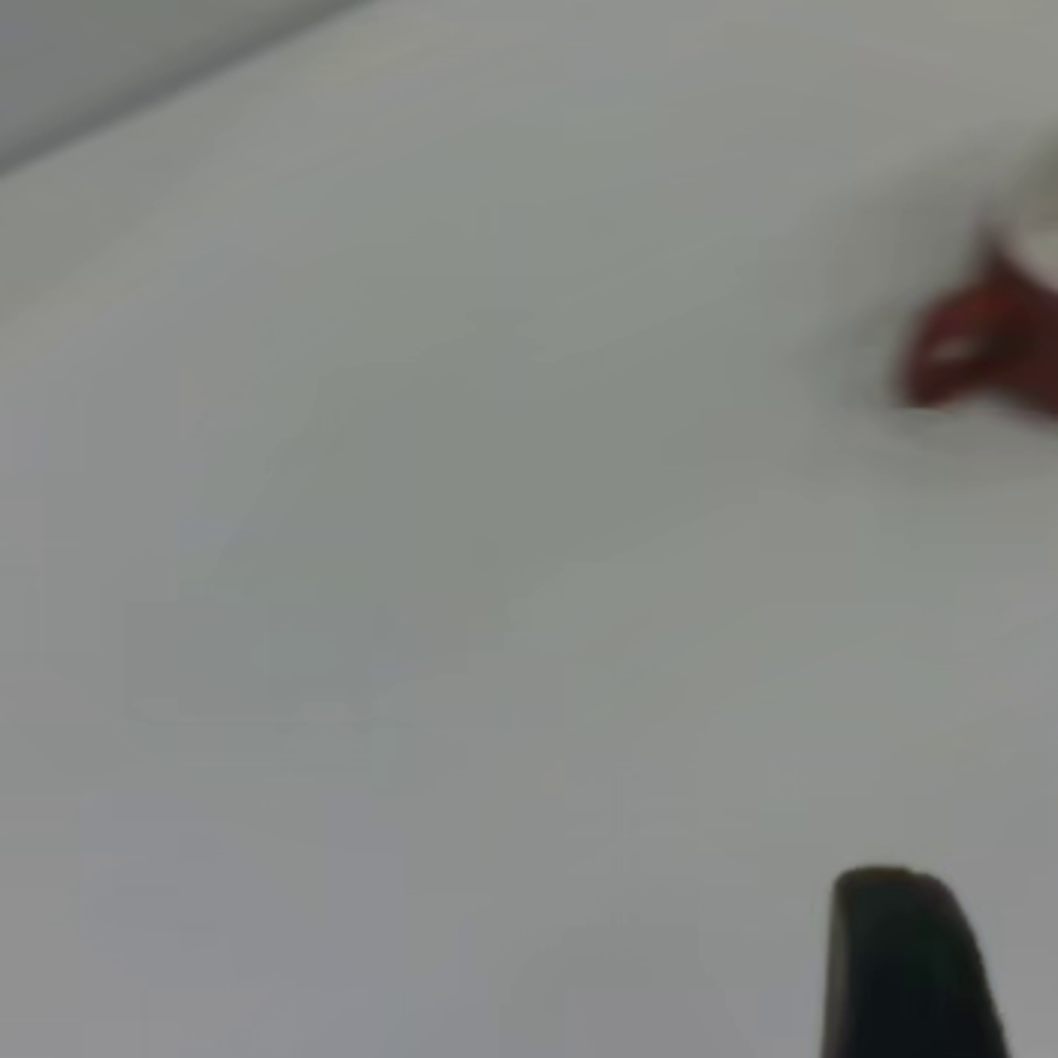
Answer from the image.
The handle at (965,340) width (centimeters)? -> about 5 centimeters
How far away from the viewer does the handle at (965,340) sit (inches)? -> about 26 inches
